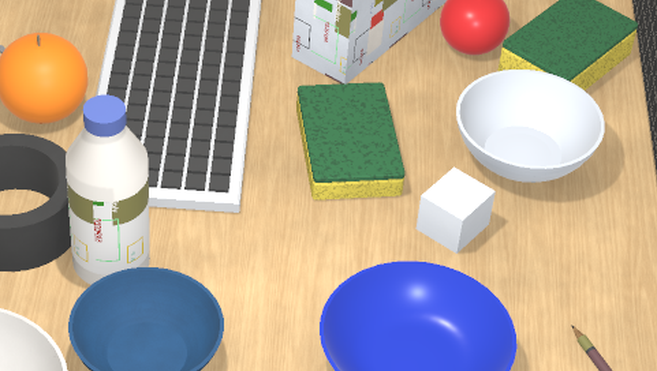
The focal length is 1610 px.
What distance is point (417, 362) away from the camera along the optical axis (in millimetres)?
1177

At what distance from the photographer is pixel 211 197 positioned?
4.168 ft

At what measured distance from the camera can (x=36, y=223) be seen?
1191 millimetres

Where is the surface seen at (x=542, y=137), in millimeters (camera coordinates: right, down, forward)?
(179, -40, 1360)

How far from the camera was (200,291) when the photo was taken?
1173mm

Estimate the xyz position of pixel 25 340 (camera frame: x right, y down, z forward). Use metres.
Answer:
(-0.216, 0.111, 1.139)

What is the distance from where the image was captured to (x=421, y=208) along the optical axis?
1.261 meters

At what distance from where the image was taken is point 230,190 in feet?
4.190

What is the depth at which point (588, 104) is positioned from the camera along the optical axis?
134.0cm

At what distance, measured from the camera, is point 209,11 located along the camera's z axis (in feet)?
4.697

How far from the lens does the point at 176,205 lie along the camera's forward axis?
4.177 feet
